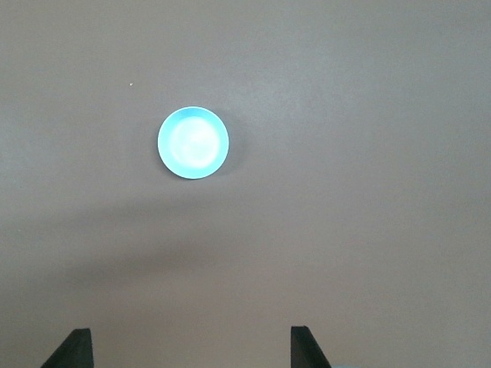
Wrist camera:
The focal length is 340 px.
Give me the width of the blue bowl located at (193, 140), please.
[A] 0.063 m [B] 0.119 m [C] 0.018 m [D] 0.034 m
[B] 0.119 m
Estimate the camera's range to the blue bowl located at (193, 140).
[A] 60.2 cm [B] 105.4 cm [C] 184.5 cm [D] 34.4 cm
[A] 60.2 cm
